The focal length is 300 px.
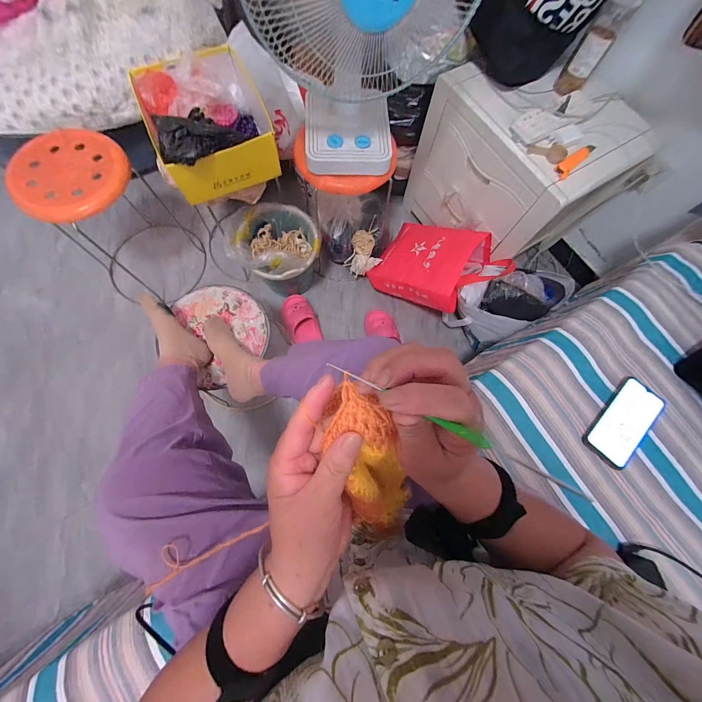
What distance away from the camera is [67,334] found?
3.631 feet

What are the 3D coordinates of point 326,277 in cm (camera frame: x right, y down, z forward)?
(-9.7, -29.4, 119.8)

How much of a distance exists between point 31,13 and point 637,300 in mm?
2022

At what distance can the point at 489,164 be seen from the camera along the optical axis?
86.4cm

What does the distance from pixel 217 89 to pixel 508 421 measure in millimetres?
1024

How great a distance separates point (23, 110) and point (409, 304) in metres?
1.413

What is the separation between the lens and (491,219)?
0.945 meters

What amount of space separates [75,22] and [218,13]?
0.469 meters

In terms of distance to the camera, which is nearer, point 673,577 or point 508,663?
point 508,663

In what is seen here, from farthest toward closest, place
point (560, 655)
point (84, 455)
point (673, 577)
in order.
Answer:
point (84, 455) > point (673, 577) > point (560, 655)

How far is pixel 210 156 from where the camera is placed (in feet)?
2.131

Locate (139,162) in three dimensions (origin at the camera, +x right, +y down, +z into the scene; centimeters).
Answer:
(-81.5, -72.4, 116.0)

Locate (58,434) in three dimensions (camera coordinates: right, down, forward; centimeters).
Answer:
(-98.0, 28.1, 100.9)

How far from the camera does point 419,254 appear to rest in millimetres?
1007

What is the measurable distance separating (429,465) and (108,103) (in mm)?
1498

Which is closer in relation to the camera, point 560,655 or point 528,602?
point 560,655

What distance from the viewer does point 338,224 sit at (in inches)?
42.72

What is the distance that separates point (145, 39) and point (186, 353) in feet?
3.777

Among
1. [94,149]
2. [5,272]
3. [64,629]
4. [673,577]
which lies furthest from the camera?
[5,272]

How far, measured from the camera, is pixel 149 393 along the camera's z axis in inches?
22.10

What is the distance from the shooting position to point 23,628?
3.010 feet

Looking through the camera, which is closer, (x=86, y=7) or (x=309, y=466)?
(x=309, y=466)

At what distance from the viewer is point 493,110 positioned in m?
0.811
